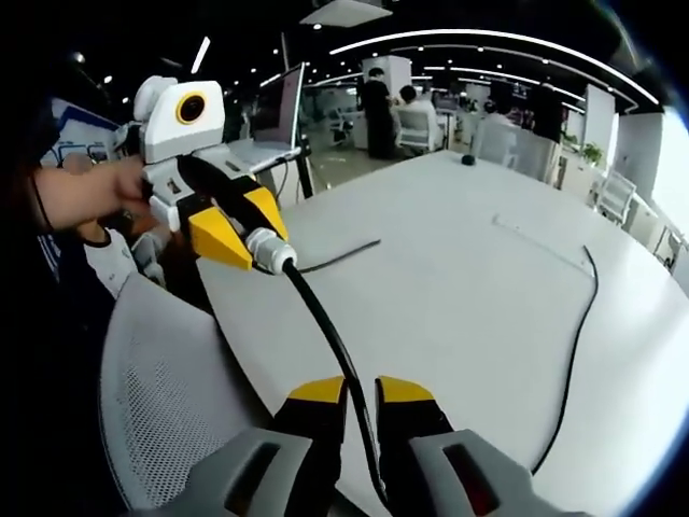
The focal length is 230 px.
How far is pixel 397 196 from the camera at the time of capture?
585mm

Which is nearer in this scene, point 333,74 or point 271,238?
point 271,238

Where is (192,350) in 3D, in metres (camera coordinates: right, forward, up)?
(-0.216, 0.234, -0.110)

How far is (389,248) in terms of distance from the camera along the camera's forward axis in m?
0.419

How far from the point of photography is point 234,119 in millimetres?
3542

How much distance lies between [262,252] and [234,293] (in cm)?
30.4

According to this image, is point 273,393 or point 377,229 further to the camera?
point 377,229

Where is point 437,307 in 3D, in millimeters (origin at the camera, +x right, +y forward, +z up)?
(119, 307, -57)

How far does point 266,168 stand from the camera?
48.8 cm

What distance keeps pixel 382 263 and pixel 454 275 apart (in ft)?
0.408

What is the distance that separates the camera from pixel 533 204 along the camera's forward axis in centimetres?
54.3

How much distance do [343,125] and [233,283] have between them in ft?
13.812

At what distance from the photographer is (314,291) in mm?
352

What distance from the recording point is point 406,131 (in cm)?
236.7

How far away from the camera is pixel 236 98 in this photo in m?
3.367

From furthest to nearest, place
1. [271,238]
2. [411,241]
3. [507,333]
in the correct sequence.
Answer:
[411,241] → [507,333] → [271,238]

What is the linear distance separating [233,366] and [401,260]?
0.320 m
